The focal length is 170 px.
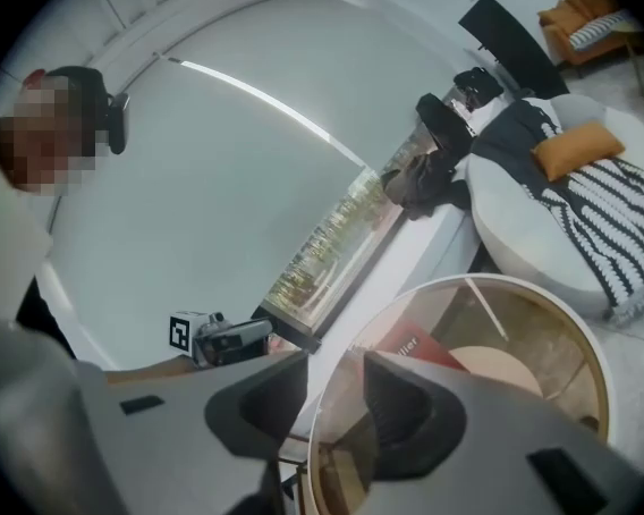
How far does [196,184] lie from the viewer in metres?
0.648

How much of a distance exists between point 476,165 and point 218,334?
0.988m

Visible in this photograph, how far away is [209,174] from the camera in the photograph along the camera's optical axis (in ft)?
2.150

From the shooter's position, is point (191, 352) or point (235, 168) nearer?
point (191, 352)

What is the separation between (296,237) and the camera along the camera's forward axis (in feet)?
2.348

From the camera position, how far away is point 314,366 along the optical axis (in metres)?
0.696

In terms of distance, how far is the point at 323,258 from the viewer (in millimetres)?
1050

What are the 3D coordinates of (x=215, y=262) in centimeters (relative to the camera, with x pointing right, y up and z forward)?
(-45.0, -1.7, 66.9)

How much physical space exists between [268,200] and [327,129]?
0.443m

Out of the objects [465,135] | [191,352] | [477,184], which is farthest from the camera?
[465,135]

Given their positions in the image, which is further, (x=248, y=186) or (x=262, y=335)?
(x=248, y=186)

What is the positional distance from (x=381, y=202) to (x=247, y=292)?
905 mm

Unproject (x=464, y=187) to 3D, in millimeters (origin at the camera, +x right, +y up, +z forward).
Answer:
(618, 320, 591)

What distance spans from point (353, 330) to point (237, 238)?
614 millimetres

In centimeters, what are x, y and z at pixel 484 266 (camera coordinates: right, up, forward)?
(81.6, -2.9, 65.4)

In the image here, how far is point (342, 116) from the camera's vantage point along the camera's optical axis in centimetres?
73.1

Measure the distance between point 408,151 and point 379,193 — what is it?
34.5 cm

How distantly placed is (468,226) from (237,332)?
3.021 feet

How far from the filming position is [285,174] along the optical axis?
70.3cm

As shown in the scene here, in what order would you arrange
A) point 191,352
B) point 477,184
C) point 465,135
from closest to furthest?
point 191,352 < point 477,184 < point 465,135

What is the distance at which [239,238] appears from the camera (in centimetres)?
68.3

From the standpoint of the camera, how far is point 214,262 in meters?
0.668

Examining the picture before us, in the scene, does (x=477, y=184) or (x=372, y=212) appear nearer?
(x=477, y=184)
